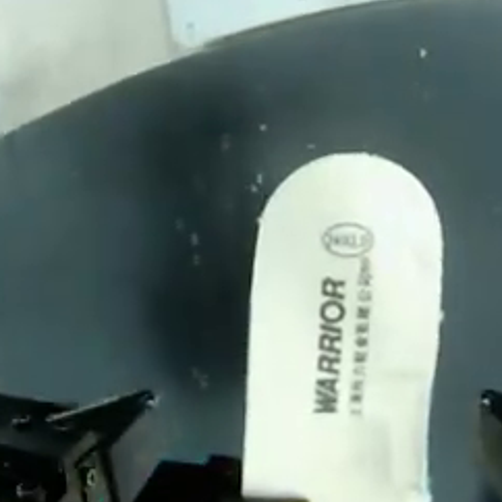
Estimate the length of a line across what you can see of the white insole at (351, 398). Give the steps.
True size ≈ 6.8 cm
Edge pixels: (245, 396), (430, 401)
Size in the image = √((430 - 245)² + (401 - 396)²) = 185 px
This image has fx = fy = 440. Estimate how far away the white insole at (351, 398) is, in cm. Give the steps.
Distance = focal length × true size / size in the image = 440 × 6.8 / 185 = 16.2 cm
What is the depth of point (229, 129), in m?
0.310
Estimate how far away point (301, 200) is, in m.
0.148
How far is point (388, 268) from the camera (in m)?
0.148
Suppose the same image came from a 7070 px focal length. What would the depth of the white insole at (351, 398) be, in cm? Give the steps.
Distance = focal length × true size / size in the image = 7070 × 6.8 / 185 = 259.9 cm
